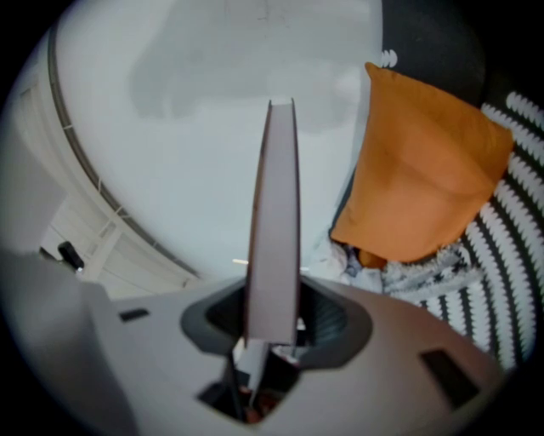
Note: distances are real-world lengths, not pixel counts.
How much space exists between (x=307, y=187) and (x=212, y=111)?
42.5 centimetres

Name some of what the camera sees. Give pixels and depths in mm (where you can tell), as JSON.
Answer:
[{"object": "book", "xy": [272, 205], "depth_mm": 109}, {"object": "orange pillow", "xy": [421, 163]}, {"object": "zigzag blanket", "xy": [501, 248]}]

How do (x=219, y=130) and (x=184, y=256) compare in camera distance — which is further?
(x=184, y=256)

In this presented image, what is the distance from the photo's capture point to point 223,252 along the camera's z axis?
1.165 meters

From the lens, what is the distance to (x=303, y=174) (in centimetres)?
45.0

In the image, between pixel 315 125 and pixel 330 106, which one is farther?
pixel 315 125

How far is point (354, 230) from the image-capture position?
336 mm

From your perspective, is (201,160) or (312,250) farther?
(312,250)

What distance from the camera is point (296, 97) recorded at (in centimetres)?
27.0

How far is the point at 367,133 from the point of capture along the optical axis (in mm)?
204

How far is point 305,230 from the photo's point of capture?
27.72 inches

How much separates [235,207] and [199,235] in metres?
0.585

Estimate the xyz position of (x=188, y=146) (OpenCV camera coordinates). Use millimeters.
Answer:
(-337, -266, 408)

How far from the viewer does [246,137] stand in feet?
1.229

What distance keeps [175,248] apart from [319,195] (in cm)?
184.3

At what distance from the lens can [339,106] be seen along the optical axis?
0.266 metres

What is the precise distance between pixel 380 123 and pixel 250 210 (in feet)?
1.954

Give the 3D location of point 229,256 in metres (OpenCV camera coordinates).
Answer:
(-0.475, 0.435, 1.244)
